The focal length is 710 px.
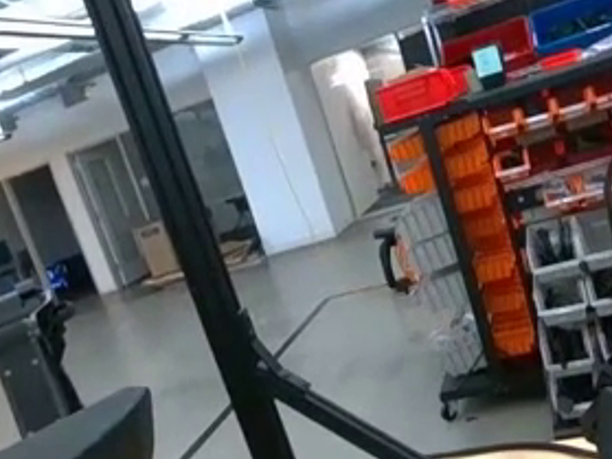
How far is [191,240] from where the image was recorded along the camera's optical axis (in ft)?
2.36

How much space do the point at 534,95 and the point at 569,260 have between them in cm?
59.0

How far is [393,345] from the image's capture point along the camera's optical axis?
3894mm

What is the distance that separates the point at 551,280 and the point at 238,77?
409.8 centimetres

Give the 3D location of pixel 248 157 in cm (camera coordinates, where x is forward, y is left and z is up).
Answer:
(598.7, 47.7, 59.2)

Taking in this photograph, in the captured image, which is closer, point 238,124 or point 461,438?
point 461,438

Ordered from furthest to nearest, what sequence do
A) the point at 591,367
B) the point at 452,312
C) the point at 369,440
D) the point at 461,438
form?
1. the point at 452,312
2. the point at 461,438
3. the point at 591,367
4. the point at 369,440

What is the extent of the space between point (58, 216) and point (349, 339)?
290.2 centimetres

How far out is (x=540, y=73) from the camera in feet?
8.17

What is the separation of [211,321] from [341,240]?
5.40 meters

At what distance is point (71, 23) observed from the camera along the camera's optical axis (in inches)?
208.39

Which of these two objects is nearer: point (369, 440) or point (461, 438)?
point (369, 440)

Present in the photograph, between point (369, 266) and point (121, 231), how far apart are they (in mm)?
2086

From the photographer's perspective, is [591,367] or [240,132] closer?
[591,367]

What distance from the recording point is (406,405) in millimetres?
3067

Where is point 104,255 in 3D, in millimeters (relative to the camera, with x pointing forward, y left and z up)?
(5805, 1656, -222)

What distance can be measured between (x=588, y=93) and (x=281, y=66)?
3.78 meters

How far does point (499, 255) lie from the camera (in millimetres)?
2709

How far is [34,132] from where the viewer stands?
5761mm

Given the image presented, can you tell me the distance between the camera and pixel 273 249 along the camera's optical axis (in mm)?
6030

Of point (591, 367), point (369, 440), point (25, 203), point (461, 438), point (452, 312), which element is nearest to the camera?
point (369, 440)

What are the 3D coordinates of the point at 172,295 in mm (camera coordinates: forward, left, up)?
(5840, 1109, -551)

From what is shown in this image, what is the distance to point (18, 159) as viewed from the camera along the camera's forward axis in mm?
5751
